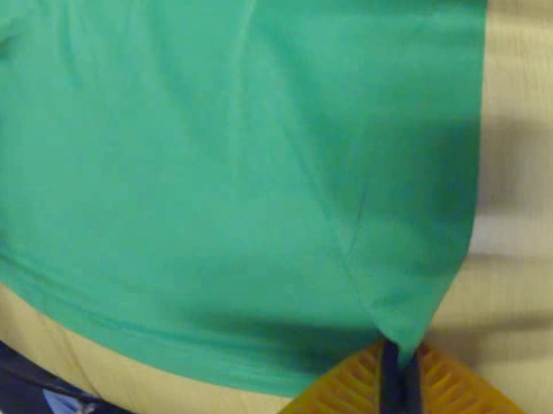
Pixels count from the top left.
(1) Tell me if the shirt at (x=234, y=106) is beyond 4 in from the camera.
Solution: yes
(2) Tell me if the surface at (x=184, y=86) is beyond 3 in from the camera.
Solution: yes
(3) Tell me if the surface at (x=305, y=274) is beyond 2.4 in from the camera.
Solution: yes
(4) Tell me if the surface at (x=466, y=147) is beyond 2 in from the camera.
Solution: yes
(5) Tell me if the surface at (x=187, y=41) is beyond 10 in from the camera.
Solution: no
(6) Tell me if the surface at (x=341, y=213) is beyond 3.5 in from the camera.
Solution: yes
